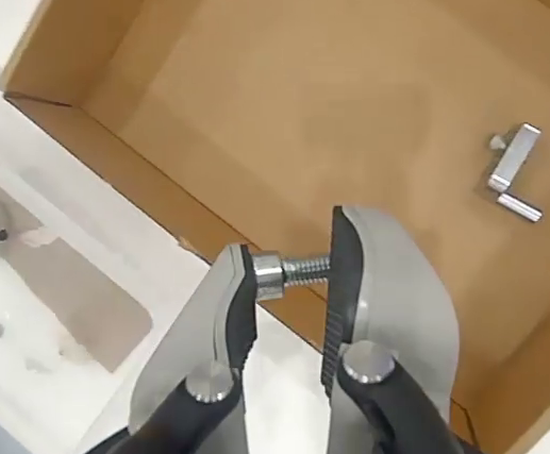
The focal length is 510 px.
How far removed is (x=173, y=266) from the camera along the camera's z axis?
332mm

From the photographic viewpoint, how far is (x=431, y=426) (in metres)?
0.077

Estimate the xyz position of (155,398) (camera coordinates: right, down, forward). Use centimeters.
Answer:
(-2.0, 3.0, 8.8)

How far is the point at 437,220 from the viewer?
0.949 ft

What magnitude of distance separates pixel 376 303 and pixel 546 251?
8.69 inches

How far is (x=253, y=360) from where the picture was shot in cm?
32.4

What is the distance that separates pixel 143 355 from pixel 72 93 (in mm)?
174

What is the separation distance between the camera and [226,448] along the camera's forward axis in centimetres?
8.5

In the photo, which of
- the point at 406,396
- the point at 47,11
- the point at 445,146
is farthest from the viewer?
the point at 445,146

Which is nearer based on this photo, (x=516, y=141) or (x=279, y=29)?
(x=516, y=141)

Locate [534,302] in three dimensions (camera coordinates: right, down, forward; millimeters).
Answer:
(148, 41, 281)

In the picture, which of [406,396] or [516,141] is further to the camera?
[516,141]

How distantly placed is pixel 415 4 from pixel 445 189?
0.341ft

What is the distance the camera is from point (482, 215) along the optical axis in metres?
0.284

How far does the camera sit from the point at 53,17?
262 mm

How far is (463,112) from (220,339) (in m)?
0.236

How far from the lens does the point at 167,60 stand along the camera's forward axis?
0.314m

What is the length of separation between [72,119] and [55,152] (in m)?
0.051

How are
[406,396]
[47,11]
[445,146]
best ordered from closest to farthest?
[406,396] < [47,11] < [445,146]

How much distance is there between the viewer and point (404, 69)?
0.947 feet

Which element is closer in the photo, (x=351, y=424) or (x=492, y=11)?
(x=351, y=424)

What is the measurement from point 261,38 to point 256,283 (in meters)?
0.221

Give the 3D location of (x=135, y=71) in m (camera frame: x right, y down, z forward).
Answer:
(-0.082, -0.097, 0.318)
